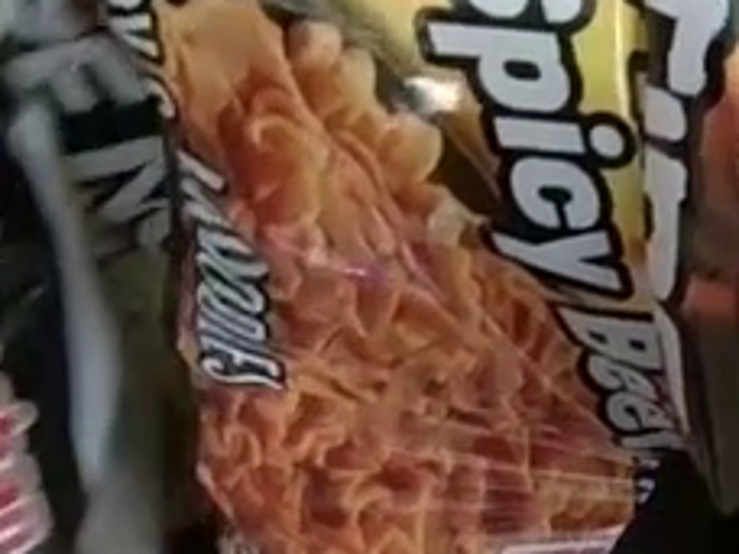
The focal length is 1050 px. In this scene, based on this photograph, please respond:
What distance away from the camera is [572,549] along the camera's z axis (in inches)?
4.23

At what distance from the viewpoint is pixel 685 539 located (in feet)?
0.26

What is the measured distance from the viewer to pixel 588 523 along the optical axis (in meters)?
0.10

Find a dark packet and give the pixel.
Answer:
(523, 257)

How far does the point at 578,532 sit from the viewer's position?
0.11 metres
